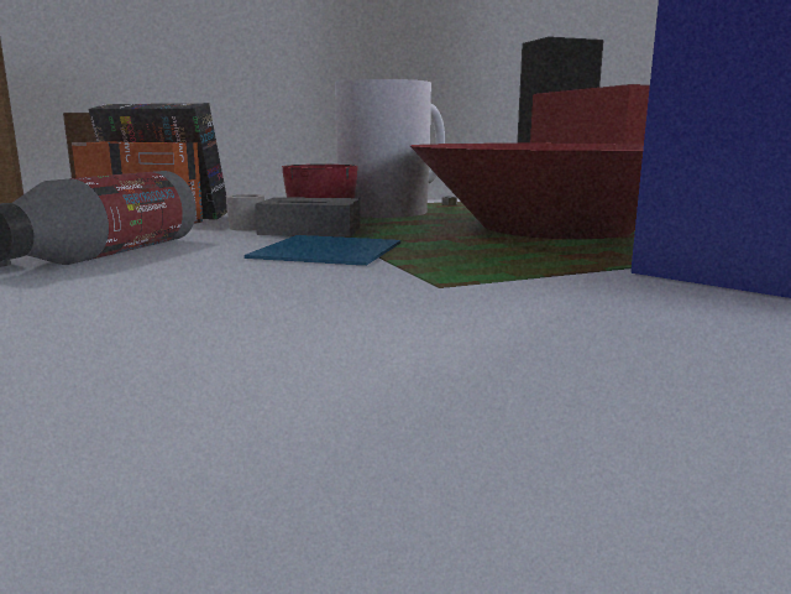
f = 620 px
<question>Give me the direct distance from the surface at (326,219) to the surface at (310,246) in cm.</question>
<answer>5.7</answer>
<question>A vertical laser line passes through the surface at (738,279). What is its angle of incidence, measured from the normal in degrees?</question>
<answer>90</answer>
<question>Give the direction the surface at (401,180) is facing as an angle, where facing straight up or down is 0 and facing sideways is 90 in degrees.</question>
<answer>88</answer>
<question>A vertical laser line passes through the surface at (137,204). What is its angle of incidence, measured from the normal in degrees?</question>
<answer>72</answer>
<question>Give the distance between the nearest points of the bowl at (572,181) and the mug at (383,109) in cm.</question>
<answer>0.9</answer>
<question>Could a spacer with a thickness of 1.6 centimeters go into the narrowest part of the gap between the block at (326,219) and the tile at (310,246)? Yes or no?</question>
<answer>no</answer>
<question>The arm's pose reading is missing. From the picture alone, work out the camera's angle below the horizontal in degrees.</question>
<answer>15</answer>
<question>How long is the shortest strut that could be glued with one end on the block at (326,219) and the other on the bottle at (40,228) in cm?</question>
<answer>4.4</answer>
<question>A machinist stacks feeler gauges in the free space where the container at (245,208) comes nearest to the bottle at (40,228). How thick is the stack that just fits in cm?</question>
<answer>5.4</answer>
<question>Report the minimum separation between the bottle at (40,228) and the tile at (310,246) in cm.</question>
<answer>6.6</answer>
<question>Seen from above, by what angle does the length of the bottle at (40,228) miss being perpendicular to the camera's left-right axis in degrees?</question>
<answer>20</answer>
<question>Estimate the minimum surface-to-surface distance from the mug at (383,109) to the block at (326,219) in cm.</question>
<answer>6.1</answer>
